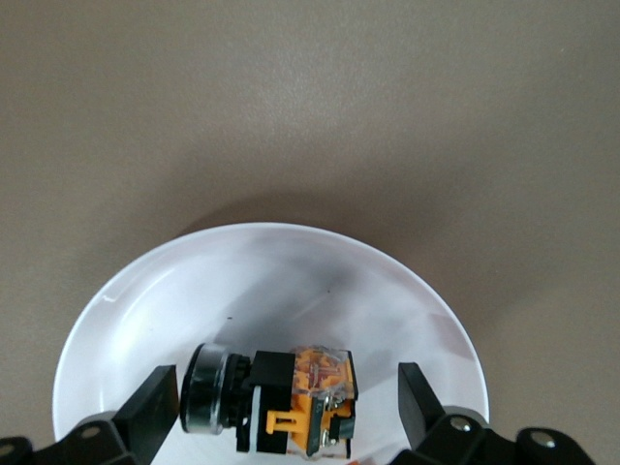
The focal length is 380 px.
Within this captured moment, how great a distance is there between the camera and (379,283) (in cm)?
16.3

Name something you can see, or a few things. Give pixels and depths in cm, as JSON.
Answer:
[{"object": "orange switch", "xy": [276, 401], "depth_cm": 14.3}]

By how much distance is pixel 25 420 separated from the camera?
185 mm

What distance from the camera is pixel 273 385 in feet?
0.474

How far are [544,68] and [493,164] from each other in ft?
0.141

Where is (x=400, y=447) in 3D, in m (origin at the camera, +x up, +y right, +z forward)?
(-0.103, 0.043, 0.180)

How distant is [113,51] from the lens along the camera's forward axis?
0.151 m

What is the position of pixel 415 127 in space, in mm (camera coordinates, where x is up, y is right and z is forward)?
(45, 43, 157)

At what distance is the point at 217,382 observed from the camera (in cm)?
14.7

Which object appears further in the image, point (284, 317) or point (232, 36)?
point (284, 317)

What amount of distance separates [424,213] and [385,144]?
35 mm

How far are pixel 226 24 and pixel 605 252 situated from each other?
0.193 metres

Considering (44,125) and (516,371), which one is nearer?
(44,125)

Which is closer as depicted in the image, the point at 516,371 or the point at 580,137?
the point at 580,137

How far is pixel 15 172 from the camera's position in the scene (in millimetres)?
160

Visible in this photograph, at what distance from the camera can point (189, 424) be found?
14.6 cm

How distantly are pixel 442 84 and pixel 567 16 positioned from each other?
55mm

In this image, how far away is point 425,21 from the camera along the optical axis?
0.149m
